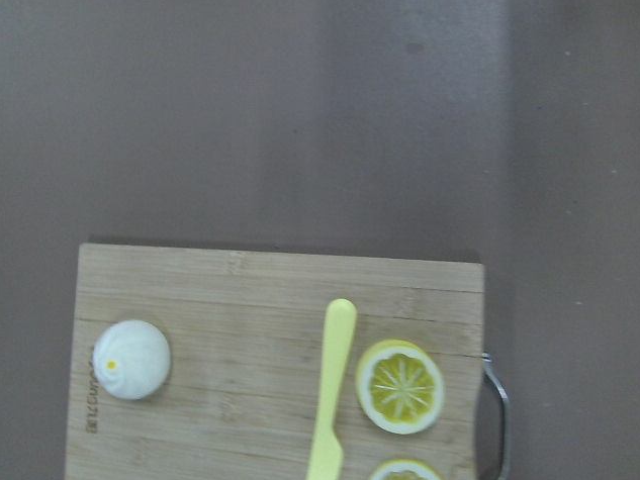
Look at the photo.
If I'm looking through this camera, how far away is the surface at x=159, y=322? I need it in inches. Answer: 14.9 in
How far does the camera sit from the surface at x=539, y=167? I need it in inches. Answer: 13.3 in
Can you see whether the surface at x=200, y=84 or the surface at x=111, y=391 is farther from the camera? Answer: the surface at x=200, y=84
